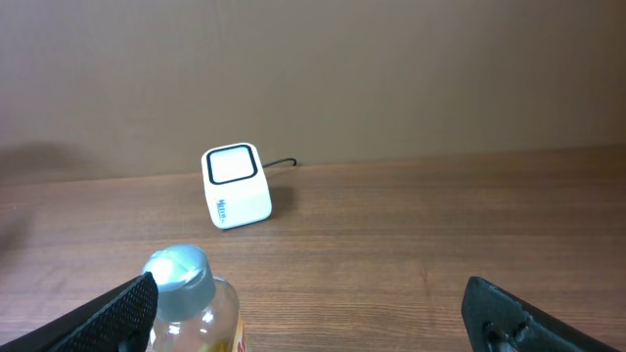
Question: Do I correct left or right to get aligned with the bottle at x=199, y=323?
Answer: Should be left.

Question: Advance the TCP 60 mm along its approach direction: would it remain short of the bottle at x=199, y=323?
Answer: no

